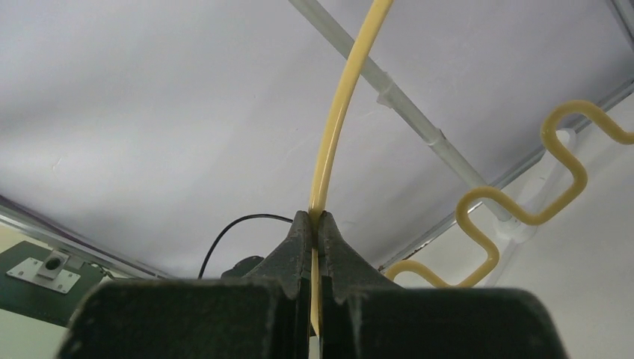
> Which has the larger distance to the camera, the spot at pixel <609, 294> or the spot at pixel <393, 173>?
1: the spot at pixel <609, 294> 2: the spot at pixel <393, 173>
2: the spot at pixel <393, 173>
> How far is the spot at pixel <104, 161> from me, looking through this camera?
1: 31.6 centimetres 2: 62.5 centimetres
2: 62.5 centimetres
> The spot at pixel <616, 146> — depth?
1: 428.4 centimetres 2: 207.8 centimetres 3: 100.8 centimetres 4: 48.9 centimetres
4: 48.9 centimetres
